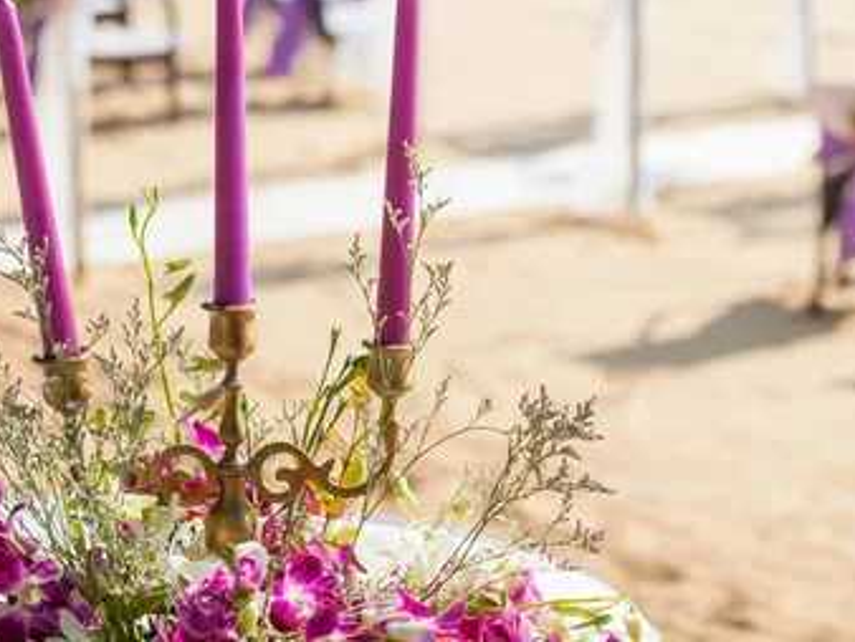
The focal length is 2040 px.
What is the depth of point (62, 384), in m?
1.72
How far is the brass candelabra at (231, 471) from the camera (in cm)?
174.4
